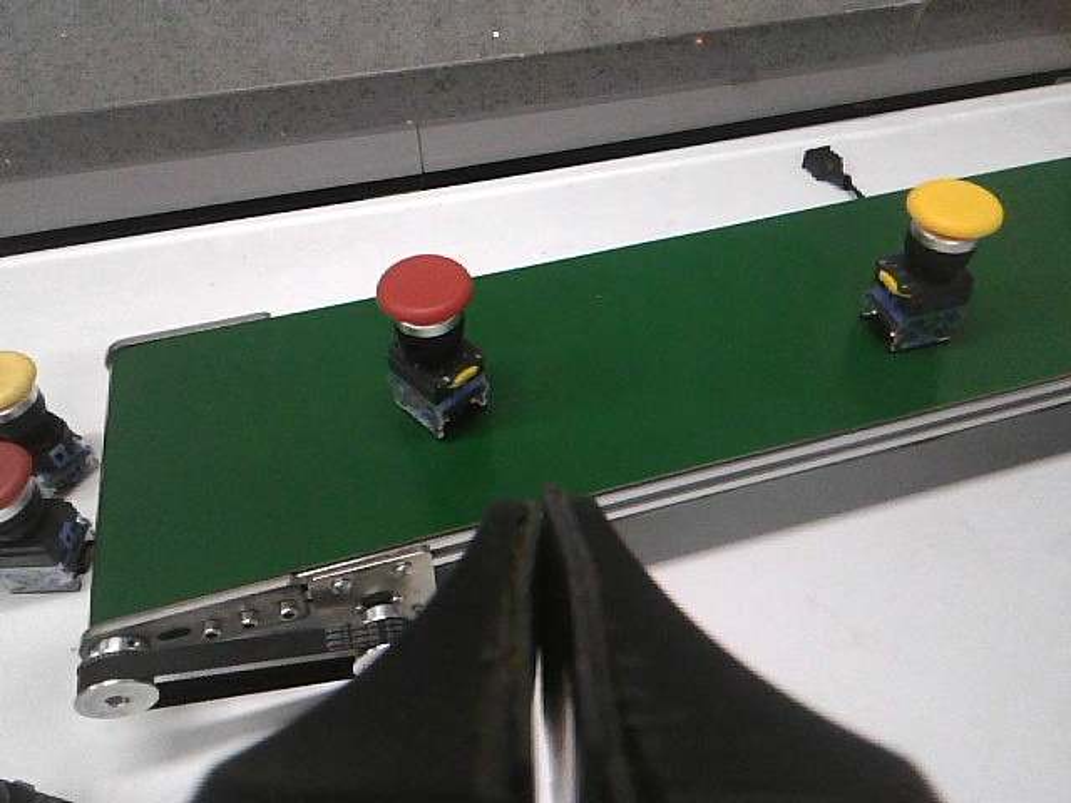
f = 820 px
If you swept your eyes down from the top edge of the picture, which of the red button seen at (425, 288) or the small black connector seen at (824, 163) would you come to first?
the small black connector
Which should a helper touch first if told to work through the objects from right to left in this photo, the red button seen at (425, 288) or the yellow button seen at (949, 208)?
the yellow button
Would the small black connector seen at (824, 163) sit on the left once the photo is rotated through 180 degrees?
yes
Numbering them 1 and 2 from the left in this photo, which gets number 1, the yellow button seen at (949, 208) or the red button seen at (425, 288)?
the red button
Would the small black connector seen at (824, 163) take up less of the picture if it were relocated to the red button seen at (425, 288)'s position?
no
